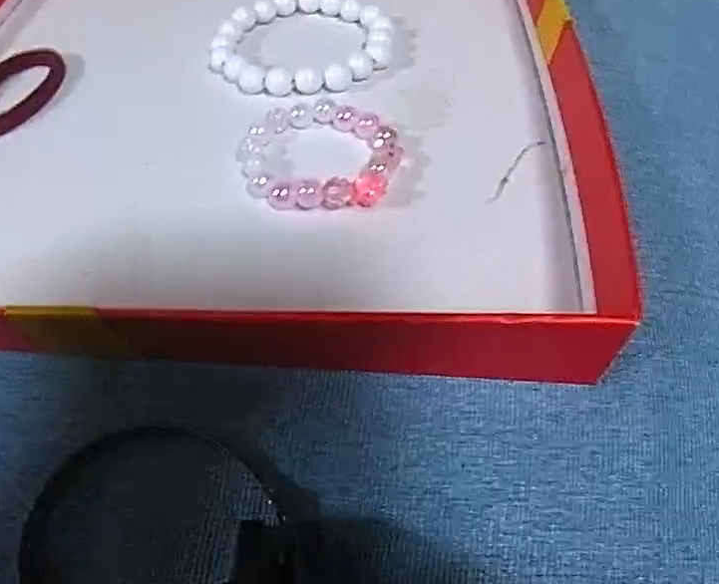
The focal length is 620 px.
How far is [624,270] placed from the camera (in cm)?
12.6

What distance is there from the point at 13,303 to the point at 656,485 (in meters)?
0.177

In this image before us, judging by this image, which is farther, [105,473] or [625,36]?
[625,36]

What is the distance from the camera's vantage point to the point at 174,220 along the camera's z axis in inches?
6.65

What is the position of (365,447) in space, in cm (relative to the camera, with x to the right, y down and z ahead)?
(0.2, 3.4, 13.3)

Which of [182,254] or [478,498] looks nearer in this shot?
[478,498]

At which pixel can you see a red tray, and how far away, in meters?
(201,338), 0.133 meters

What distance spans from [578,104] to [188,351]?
0.128m

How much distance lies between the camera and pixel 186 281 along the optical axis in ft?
0.516

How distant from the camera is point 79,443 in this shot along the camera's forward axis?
0.135m

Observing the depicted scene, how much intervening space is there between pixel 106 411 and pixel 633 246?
0.426 ft

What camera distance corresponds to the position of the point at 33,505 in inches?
4.94

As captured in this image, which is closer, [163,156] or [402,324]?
[402,324]

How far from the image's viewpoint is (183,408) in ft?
0.457

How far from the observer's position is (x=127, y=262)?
162mm

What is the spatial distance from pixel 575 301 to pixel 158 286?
109mm

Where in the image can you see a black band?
(63, 572)

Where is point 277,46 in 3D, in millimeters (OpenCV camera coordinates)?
(-28, -93, 215)

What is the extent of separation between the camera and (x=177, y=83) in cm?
20.7
